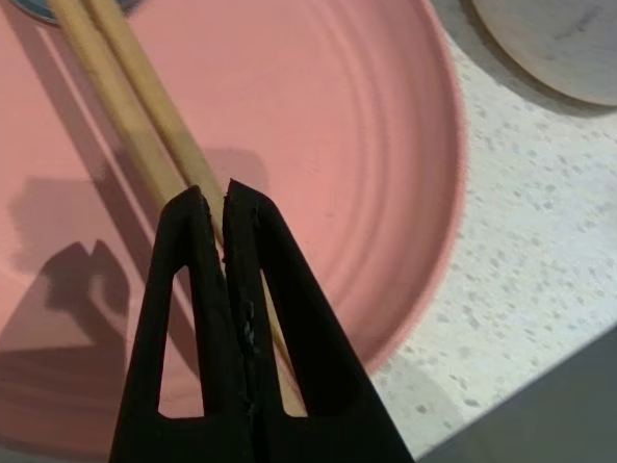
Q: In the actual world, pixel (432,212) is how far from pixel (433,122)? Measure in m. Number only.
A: 0.030
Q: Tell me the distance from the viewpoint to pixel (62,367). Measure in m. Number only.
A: 0.158
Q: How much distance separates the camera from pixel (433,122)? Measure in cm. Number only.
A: 21.5
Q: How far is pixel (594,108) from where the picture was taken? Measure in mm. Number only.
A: 292
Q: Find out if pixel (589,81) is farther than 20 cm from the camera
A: yes
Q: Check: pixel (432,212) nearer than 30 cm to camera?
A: yes
